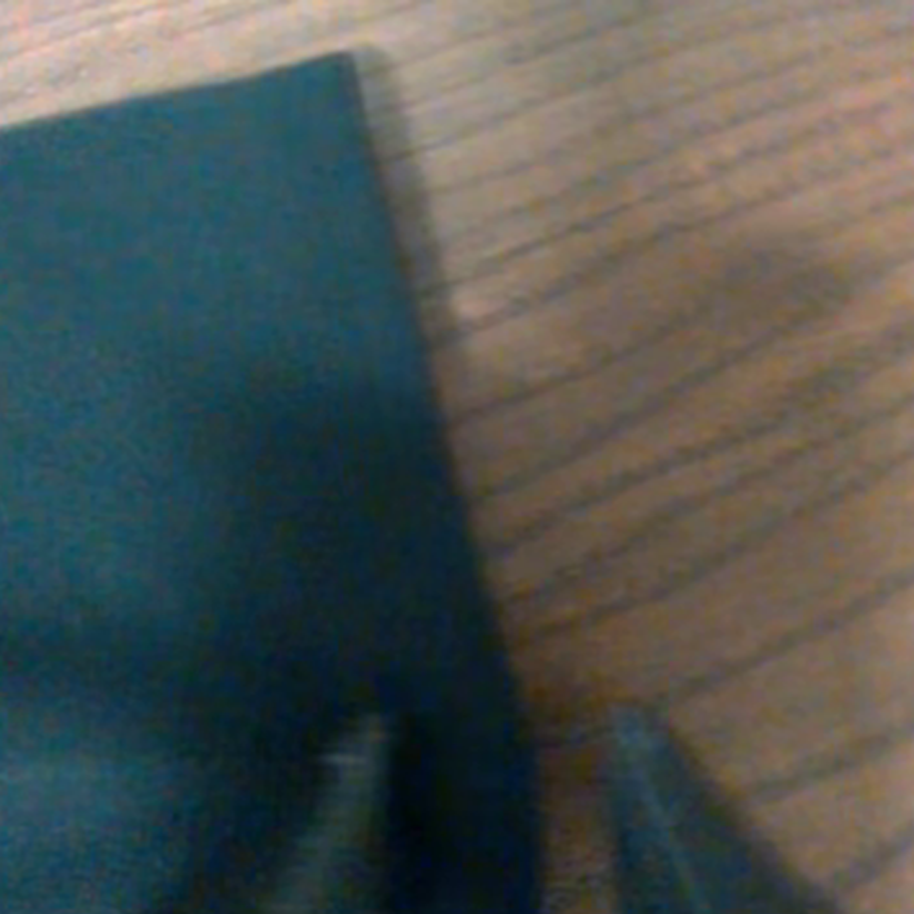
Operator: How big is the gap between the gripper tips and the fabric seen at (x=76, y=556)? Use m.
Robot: 0.059 meters
